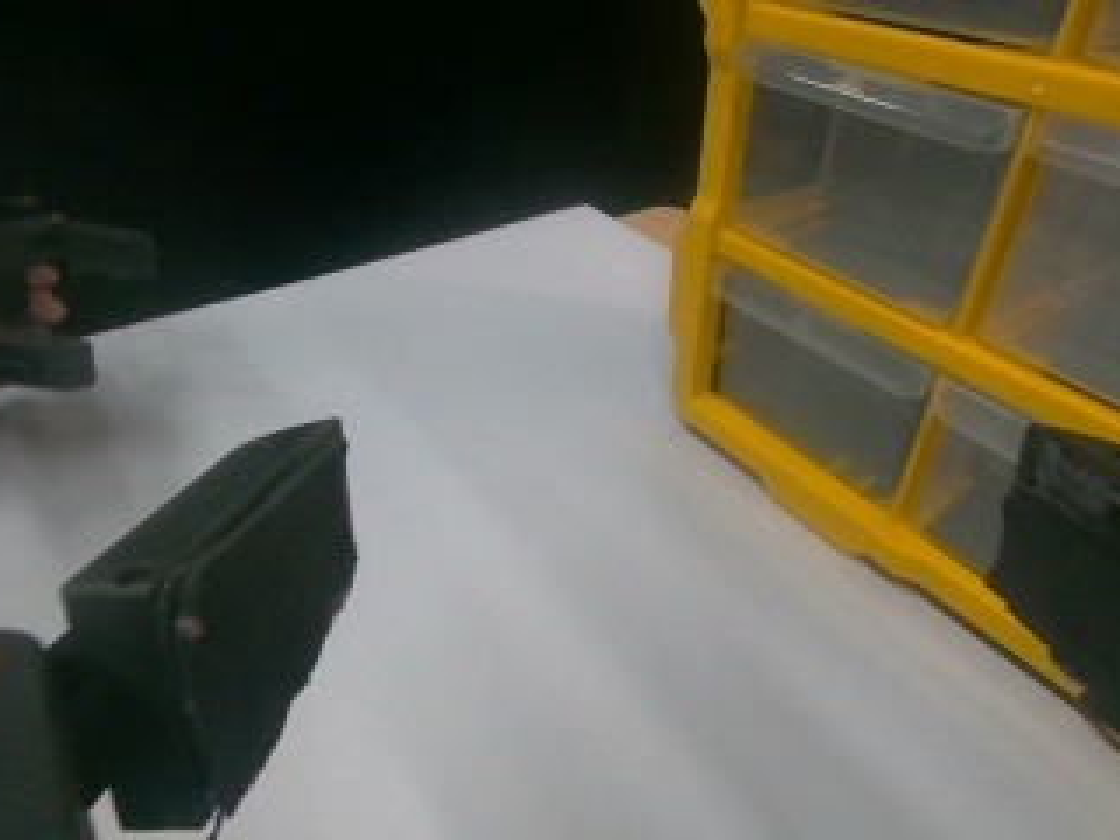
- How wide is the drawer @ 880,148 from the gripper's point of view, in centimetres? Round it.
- I'd put it at 8 cm.
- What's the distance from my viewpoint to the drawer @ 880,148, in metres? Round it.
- About 0.28 m from the camera.
